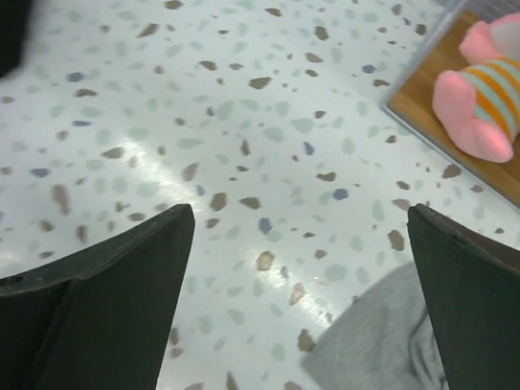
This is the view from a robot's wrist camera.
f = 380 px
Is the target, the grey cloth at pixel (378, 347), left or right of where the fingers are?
right

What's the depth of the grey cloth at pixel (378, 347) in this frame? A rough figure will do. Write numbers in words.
thirty-two centimetres

